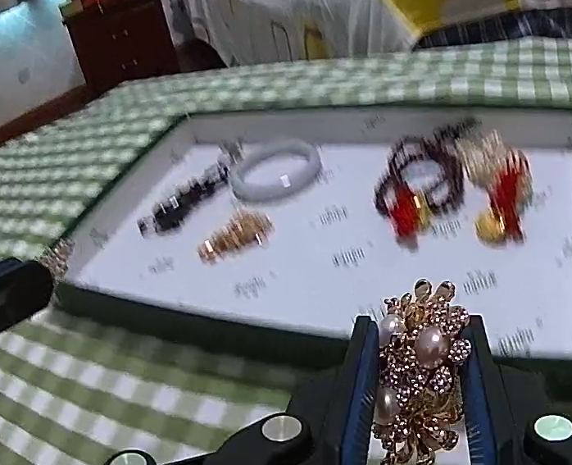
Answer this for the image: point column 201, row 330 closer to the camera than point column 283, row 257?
yes
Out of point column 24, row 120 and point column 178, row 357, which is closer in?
point column 178, row 357
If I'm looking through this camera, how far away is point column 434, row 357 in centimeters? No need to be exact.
about 11cm
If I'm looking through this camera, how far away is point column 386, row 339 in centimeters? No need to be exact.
about 12cm
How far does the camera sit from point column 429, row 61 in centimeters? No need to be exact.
about 52cm
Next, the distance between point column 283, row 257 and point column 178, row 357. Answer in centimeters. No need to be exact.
about 9cm
